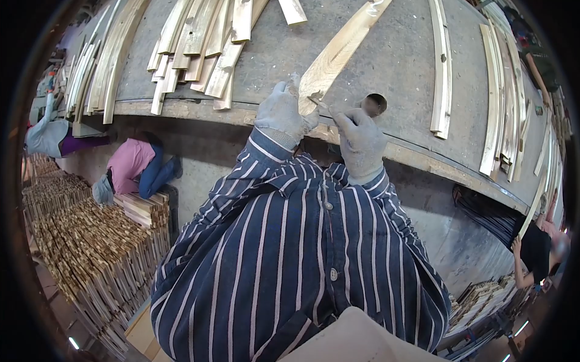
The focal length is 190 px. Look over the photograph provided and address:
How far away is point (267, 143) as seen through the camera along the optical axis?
25.0cm

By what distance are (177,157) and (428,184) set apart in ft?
6.78

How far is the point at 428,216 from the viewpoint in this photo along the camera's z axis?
4.175 feet

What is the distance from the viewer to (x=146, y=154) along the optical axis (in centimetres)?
101.8

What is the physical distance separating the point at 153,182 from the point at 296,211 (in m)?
1.35

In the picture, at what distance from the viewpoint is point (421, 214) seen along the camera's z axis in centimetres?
127.2

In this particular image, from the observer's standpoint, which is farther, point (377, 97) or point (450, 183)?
point (450, 183)

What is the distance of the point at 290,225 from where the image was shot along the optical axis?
195mm

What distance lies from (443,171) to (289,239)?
0.54 meters

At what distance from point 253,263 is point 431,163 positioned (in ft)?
1.81

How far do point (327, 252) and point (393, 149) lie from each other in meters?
0.40

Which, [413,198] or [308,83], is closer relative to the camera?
[308,83]

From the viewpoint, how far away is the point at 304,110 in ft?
0.96

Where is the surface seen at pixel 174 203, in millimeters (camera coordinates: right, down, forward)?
(-1018, 200, 1418)

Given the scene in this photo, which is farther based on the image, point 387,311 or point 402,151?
point 402,151

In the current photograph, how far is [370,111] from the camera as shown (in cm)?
41.0

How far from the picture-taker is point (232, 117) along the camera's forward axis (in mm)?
471

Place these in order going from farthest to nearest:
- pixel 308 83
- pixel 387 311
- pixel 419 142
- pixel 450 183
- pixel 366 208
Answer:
pixel 450 183
pixel 419 142
pixel 308 83
pixel 366 208
pixel 387 311

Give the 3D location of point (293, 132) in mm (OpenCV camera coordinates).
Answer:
(5, -68, 255)

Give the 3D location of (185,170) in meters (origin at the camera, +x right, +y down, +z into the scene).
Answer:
(-0.876, -0.094, 1.397)

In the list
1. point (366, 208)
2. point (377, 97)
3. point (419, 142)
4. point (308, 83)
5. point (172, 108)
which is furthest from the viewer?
point (172, 108)

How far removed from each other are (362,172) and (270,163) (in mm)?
145

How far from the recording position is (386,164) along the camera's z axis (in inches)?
49.26
